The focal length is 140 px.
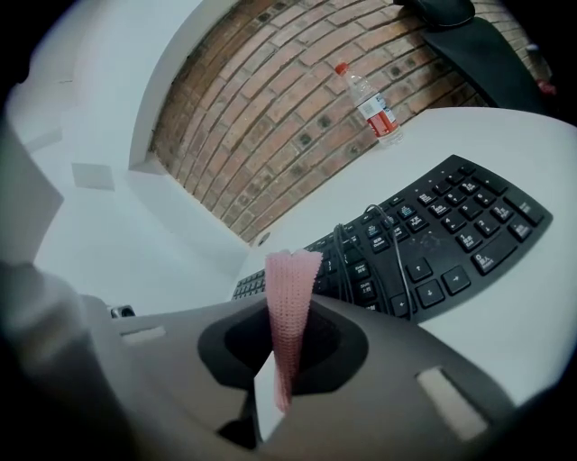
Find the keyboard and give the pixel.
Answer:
(432, 235)

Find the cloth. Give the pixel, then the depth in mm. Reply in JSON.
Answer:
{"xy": [292, 278], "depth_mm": 73}

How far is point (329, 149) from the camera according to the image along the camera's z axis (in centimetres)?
38.0

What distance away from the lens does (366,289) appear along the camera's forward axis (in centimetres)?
9.6

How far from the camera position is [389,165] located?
22.7 cm

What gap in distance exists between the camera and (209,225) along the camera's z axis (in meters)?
0.578

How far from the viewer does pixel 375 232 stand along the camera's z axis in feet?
0.405

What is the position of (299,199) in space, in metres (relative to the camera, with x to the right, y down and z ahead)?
(0.040, -0.096, 0.491)

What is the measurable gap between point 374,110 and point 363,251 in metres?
0.313

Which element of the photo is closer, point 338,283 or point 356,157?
point 338,283

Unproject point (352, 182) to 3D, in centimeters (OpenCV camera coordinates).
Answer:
(15.2, -10.4, 30.2)

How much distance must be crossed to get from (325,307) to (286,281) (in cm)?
3.1

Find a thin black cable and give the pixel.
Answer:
(398, 259)

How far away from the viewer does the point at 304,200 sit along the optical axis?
470 mm

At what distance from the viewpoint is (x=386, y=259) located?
99mm

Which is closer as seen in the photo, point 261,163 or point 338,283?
point 338,283

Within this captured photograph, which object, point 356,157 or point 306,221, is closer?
point 306,221

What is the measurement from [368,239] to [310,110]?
40.5cm

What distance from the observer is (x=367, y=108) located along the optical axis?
0.219 meters

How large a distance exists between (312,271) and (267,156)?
0.441m
